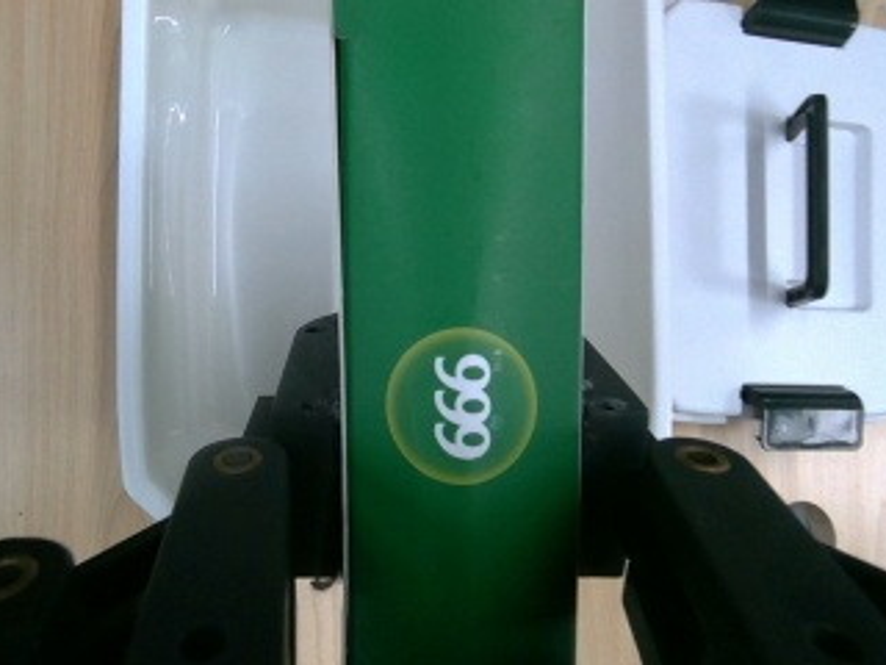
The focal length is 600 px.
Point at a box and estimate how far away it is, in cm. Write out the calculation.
Pixel: (460, 278)
Edges: (344, 332), (580, 332)
Span in pixels = 580 - 344 = 236 px
Real span: about 2.7 cm
Distance = focal length * real span / span in pixels = 600 * 2.7 / 236 = 6.9 cm
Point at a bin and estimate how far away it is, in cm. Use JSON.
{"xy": [200, 278], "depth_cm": 29.6}
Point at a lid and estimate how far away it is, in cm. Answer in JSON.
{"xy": [768, 209], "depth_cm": 33.3}
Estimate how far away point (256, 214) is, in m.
0.303
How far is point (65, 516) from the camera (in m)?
0.285
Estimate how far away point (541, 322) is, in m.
0.069
